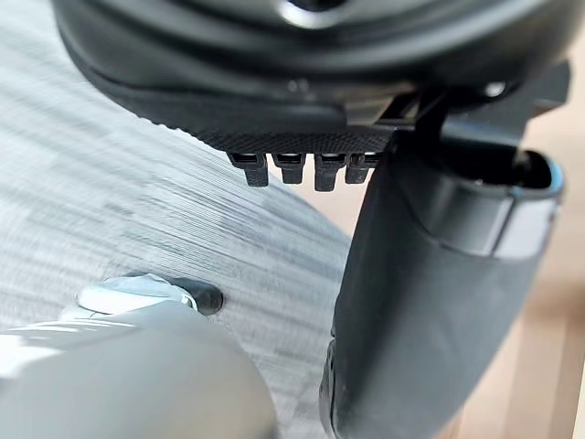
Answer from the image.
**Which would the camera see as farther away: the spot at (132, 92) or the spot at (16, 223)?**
spot at (16, 223)

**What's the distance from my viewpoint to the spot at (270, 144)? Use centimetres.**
8

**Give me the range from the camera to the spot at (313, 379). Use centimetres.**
66

